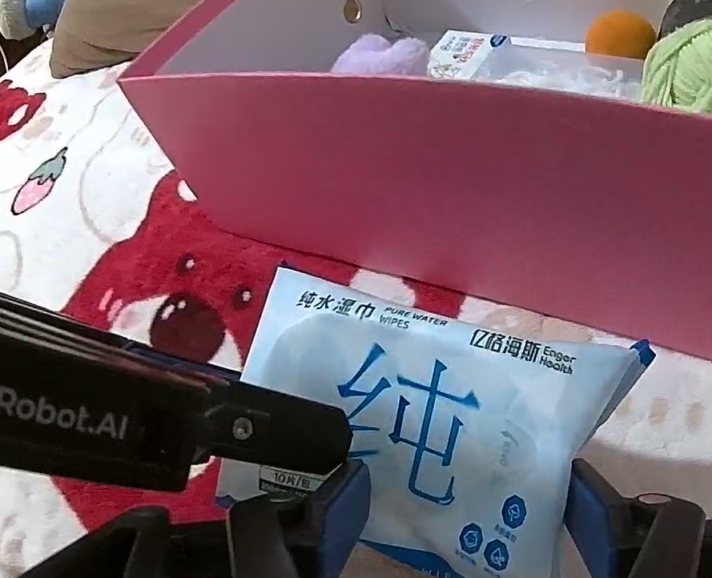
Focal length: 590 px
- How far away from the viewer does point (2, 62) sit?
- about 107.3cm
- What's the range from the camera to point (586, 103)?
- about 13.5cm
- If I'm looking through this camera, how far away is point (395, 59)?
- about 27.8cm
- If you measured from the camera, would point (250, 78) or point (554, 22) be closer?
- point (250, 78)
- Along the viewing direction, how far away is point (494, 111)?
- about 15.6cm
- Between point (586, 103) and point (554, 22), what's the distance?
- about 23.4cm
- What is the depth value of point (160, 132)?
- about 26.3cm
